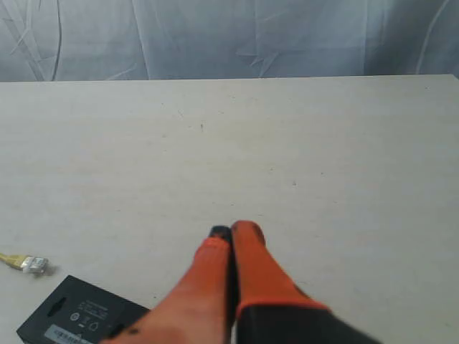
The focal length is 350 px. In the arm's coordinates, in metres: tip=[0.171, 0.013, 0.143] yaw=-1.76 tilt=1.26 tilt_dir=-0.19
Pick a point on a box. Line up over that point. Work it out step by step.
Box: pixel (75, 315)
Going straight down, the gripper lands: below the image
Offset right in the image: about -0.115 m
Offset up in the image: about 0.064 m
Image right, in the arm's axes = (cos(yaw), sin(yaw)) = (cos(-1.76), sin(-1.76)) = (-0.188, -0.982)
Image up, in the arm's axes = (-sin(yaw), cos(yaw)) = (0.982, -0.188)
Move = offset right * image right + offset up * image up = -0.115 * (-0.188, -0.982) + 0.064 * (0.982, -0.188) = (0.084, 0.101) m
Goal = tip + move = (0.171, 0.013) + (0.084, 0.101) = (0.255, 0.114) m
Distance to move = sqrt(0.084^2 + 0.101^2) = 0.131 m
Lined up already (within 0.02 m)? 0.131 >= 0.02, so no
